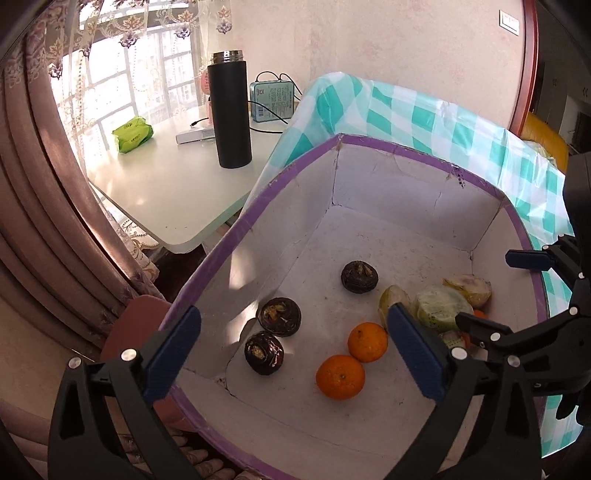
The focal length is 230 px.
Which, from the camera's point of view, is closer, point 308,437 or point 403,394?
point 308,437

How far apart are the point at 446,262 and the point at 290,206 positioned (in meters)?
0.229

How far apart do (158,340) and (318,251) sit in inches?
8.99

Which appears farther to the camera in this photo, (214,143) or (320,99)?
(214,143)

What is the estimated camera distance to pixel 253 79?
73.3 cm

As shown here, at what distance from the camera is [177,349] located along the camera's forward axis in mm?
79

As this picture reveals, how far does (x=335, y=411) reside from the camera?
6.28 inches

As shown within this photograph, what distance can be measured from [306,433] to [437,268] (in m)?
0.251

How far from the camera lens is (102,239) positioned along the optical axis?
42.7 cm

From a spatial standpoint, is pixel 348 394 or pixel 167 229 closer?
pixel 348 394

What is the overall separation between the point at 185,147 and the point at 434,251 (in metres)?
0.567

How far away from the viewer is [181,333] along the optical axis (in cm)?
8.4

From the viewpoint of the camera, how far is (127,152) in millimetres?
513

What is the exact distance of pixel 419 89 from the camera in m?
0.645

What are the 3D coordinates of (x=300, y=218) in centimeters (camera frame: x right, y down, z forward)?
(0.7, -2.7, 25.4)

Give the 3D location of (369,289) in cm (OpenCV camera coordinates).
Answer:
(8.0, 5.0, 23.0)

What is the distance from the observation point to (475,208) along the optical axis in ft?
0.762
